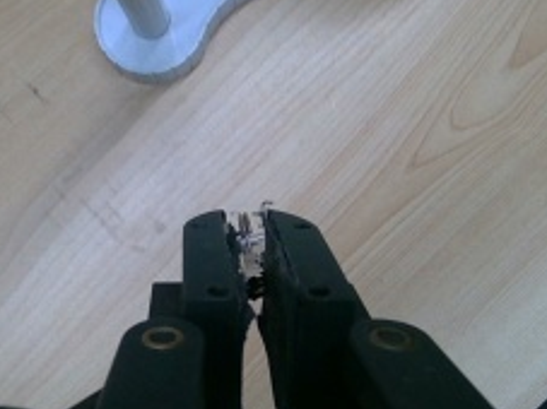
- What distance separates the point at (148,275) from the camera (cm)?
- 27 centimeters
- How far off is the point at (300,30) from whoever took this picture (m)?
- 0.28 meters
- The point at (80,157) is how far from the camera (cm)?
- 27 centimeters
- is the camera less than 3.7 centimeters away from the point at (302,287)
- no
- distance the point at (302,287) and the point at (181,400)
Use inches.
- 1 inch
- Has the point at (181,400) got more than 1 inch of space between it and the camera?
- yes
